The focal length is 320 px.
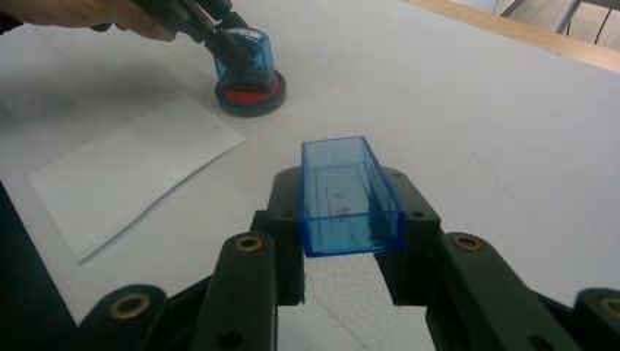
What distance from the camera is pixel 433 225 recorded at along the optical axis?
7.4 centimetres

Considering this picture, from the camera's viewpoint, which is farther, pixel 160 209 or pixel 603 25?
pixel 603 25

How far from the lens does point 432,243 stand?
0.244 feet

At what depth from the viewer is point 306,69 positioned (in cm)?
34.6

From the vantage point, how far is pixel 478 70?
33.8 cm

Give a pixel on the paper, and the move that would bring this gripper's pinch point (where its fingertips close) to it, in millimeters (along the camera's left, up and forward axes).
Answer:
[132, 168], offset (154, 11, 148)

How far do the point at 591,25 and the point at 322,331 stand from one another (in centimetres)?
203.0

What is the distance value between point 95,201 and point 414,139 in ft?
0.857

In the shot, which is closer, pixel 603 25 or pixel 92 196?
pixel 92 196

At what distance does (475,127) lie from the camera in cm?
28.3

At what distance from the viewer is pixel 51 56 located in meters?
0.371

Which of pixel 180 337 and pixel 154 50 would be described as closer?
pixel 180 337

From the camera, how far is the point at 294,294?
0.268 ft

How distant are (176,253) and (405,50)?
0.322 meters

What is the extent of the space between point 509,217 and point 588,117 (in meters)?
0.153

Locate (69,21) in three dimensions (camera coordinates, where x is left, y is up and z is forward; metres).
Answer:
(0.189, 0.121, 0.249)

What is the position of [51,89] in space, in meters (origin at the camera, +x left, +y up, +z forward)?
(0.269, 0.089, 0.330)

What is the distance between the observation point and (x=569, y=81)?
32.3cm
